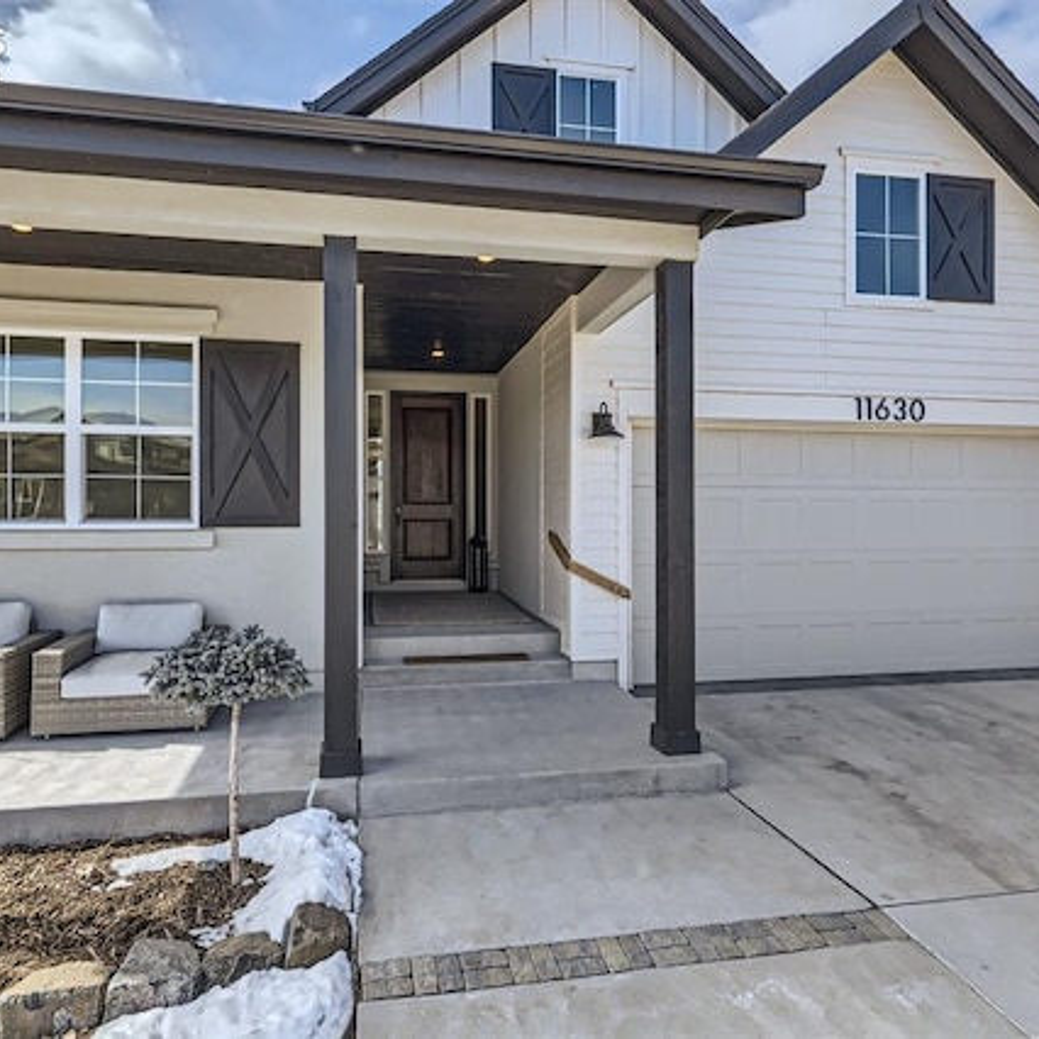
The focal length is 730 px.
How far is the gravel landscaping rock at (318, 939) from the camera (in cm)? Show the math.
Edges: (284, 935), (353, 935)
Actual size ≈ 23.1 cm
Size in the image = 353 - 284 = 69 px
Distance = focal length · actual size / size in the image = 730 · 23.1 / 69 = 244.4 cm
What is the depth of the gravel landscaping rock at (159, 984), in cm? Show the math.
Edges: (109, 982), (202, 982)
Actual size ≈ 29.0 cm
Size in the image = 202 - 109 = 93 px
Distance = focal length · actual size / size in the image = 730 · 29.0 / 93 = 227.6 cm
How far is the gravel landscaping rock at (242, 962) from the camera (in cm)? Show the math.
Edges: (203, 972), (280, 943)
Actual size ≈ 26.9 cm
Size in the image = √((280 - 203)² + (972 - 943)²) = 82 px
Distance = focal length · actual size / size in the image = 730 · 26.9 / 82 = 239.5 cm
